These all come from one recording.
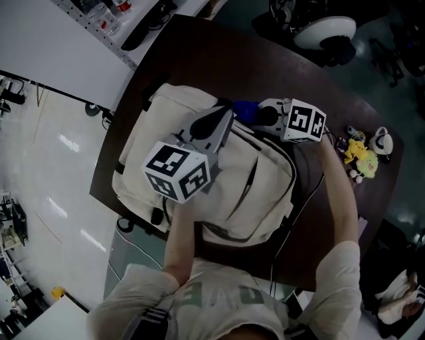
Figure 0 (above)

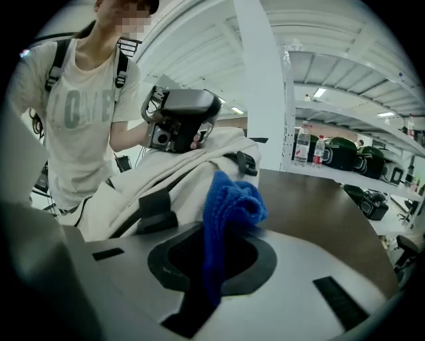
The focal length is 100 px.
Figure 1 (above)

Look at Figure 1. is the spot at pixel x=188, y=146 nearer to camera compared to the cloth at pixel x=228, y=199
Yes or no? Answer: No
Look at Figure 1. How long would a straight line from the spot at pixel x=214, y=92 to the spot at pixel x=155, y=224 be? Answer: 409.4 centimeters
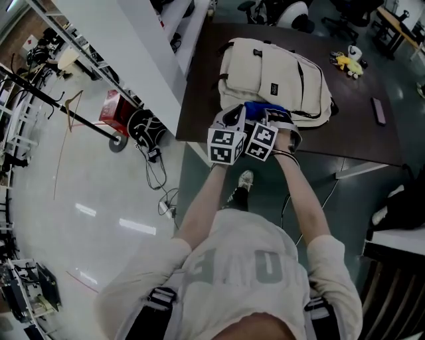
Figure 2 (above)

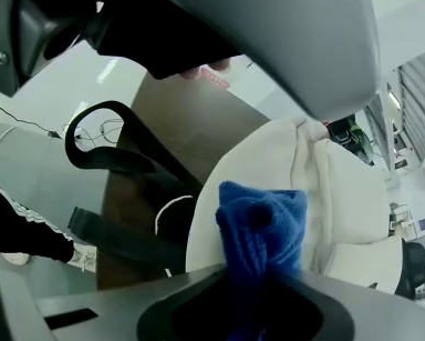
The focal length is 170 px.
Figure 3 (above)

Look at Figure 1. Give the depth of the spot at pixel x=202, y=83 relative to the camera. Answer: 242.1 centimeters
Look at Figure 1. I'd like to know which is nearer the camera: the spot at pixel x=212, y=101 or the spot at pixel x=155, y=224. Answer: The spot at pixel x=155, y=224
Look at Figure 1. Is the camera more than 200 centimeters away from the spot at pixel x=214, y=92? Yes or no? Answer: Yes
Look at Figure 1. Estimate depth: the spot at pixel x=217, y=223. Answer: 8.6 centimeters
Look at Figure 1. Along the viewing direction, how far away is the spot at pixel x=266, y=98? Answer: 45.2 centimeters
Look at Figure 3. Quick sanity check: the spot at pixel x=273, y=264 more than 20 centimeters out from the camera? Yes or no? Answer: No
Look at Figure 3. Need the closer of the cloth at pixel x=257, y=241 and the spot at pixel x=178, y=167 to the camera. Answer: The cloth at pixel x=257, y=241
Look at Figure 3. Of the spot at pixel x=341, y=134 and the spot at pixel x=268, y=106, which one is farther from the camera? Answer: The spot at pixel x=341, y=134
